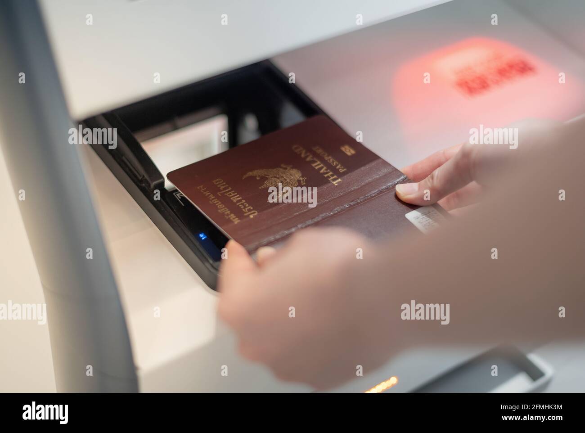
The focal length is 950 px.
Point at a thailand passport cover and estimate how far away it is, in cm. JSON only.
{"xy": [300, 186], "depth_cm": 54.9}
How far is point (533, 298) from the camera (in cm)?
51.0
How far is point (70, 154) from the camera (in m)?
0.412
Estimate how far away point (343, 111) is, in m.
0.622
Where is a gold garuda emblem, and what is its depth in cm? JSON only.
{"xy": [278, 177], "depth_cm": 55.6}
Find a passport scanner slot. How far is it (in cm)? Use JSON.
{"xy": [193, 141], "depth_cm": 63.9}
